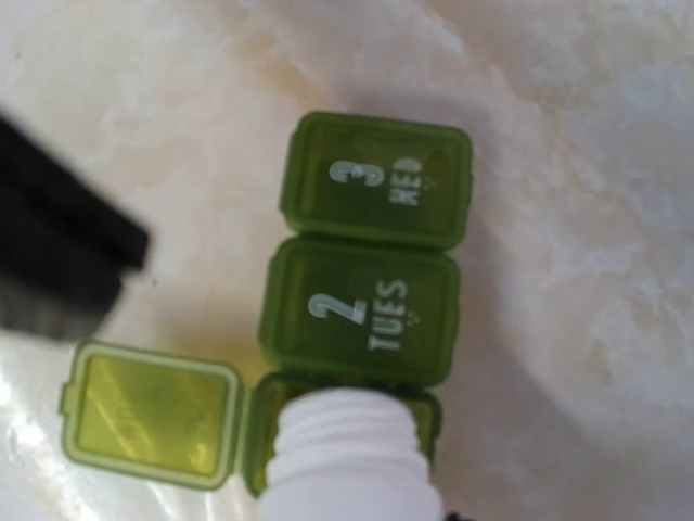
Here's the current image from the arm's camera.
### Camera-wise, the green plastic weekly pill organizer near (369, 250) or the white bottle near (347, 445), which is closer? Answer in JSON.
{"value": "white bottle"}

### The pill box near (374, 179): less than 9 centimeters from camera? Answer in JSON.
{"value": false}

### For the spot at pixel (453, 207) and the spot at pixel (17, 37), which is farther from the camera? Answer in JSON.
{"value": "spot at pixel (17, 37)"}

### i need the depth for the spot at pixel (499, 416)
Answer in centimetres. Answer in JSON.
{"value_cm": 13.4}

### Need depth of the spot at pixel (511, 99) from the camera. Answer in centimetres. Answer in JSON.
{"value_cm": 14.8}

### So how far away from us is the spot at pixel (548, 398) in this picture (centimetres)? Answer in JSON.
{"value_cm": 13.4}

